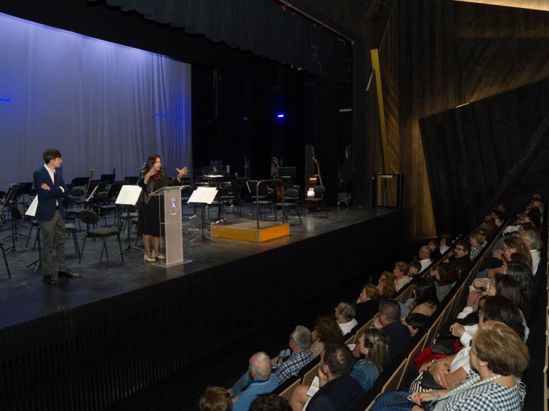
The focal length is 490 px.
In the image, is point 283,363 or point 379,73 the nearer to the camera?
point 283,363

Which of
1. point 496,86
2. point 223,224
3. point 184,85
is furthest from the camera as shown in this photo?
point 184,85

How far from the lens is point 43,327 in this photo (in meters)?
3.80

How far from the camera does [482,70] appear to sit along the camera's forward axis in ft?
40.5

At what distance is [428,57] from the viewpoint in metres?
13.2

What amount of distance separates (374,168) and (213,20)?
6.31m

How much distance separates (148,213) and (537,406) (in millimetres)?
4664

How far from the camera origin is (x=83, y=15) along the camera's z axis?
8.60m

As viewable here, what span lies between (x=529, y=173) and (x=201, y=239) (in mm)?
7748

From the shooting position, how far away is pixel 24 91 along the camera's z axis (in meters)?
10.5

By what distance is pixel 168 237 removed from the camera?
558 centimetres

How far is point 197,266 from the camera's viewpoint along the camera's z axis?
18.2ft

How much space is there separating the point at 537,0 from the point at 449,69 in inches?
96.8

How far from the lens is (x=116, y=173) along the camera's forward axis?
13.1 meters

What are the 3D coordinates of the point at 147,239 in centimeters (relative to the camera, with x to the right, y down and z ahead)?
(-154, 41, 598)

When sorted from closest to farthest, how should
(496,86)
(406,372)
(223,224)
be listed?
(406,372)
(223,224)
(496,86)

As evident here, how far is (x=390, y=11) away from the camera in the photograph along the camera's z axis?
513 inches

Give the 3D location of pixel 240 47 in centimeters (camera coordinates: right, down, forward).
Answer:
(-61, -285, 885)

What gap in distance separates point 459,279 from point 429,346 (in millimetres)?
1138

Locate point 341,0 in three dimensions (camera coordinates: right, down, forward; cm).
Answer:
(143, -440, 1050)

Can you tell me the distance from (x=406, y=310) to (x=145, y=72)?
11342mm

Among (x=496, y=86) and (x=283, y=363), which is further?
(x=496, y=86)

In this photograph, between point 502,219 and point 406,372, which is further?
point 502,219
